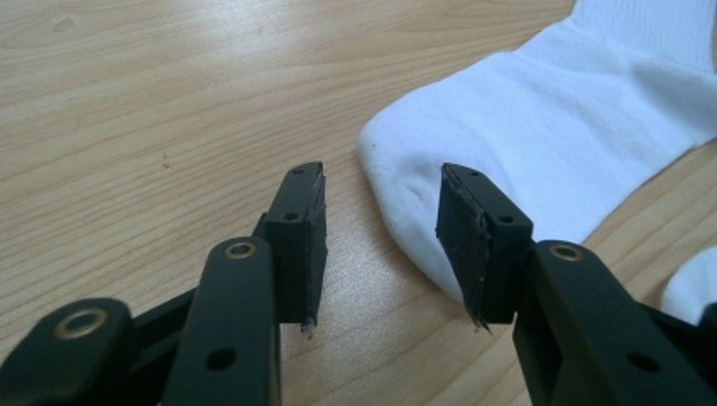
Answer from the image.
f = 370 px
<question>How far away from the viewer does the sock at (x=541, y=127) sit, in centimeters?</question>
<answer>15.2 cm</answer>
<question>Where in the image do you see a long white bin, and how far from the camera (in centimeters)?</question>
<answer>not in the image</answer>
